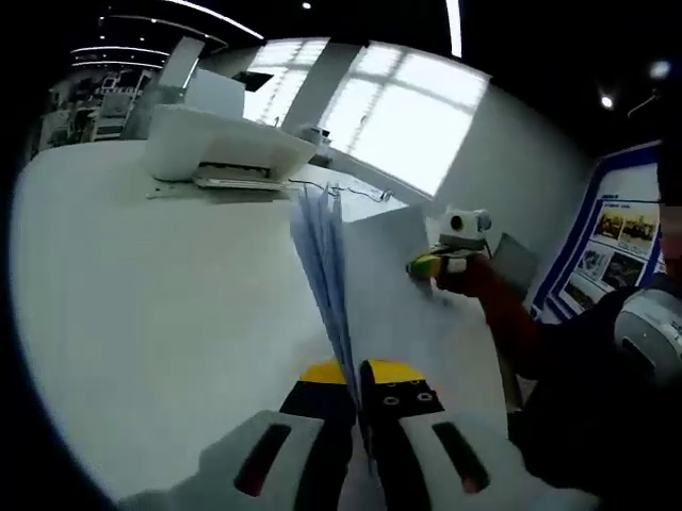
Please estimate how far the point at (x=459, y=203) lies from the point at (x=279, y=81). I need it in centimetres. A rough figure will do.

327 cm

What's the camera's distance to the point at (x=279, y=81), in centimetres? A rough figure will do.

265 cm

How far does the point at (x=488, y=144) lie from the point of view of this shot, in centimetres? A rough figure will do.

189 cm

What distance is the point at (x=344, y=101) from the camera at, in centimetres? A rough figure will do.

242 cm

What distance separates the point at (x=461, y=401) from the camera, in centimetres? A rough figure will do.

18 cm

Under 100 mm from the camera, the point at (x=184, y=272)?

no

